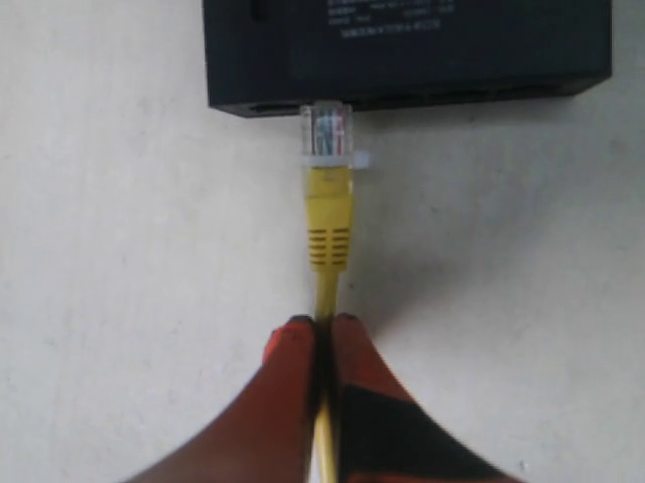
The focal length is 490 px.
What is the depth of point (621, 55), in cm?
11.3
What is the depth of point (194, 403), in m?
0.145
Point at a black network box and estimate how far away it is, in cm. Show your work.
Location: (278, 54)
Opposite edges: (206, 58), (611, 58)
Size in pixels = 611 − 206 = 405 px
True size ≈ 7.9 cm
Distance = focal length × true size / size in pixels = 490 × 7.9 / 405 = 9.6 cm
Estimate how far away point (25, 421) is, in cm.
15.9
